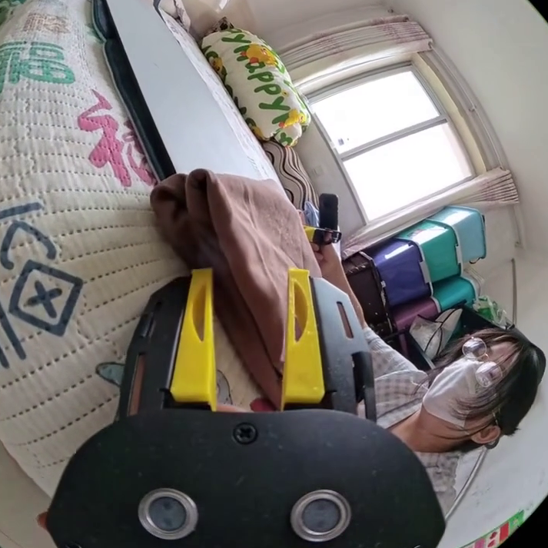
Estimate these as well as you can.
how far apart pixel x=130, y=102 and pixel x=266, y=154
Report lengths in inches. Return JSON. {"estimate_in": 60.4}
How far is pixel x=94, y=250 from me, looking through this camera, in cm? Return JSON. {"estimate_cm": 9.3}
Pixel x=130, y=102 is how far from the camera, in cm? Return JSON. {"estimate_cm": 14.8}
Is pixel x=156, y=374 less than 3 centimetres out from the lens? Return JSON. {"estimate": false}
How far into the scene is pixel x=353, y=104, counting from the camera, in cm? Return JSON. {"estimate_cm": 181.4}
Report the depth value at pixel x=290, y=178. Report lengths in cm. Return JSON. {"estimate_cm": 158.1}
